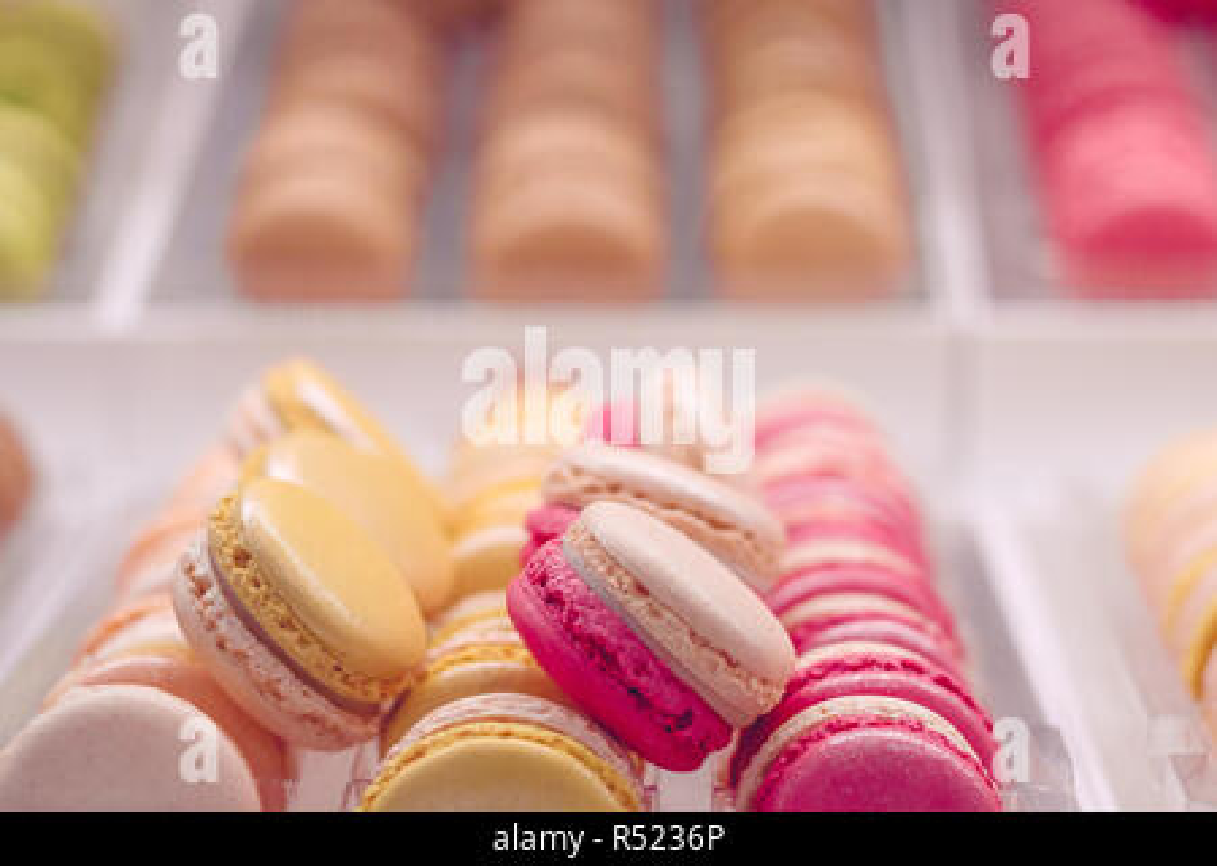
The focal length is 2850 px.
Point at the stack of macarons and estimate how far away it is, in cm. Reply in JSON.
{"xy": [855, 634], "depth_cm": 52.6}
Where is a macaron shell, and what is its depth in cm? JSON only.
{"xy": [496, 780], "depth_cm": 47.1}
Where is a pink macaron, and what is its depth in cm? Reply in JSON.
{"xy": [650, 634], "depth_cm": 48.3}
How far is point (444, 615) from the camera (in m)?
0.536
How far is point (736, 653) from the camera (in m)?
0.483
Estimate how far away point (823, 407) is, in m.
0.665
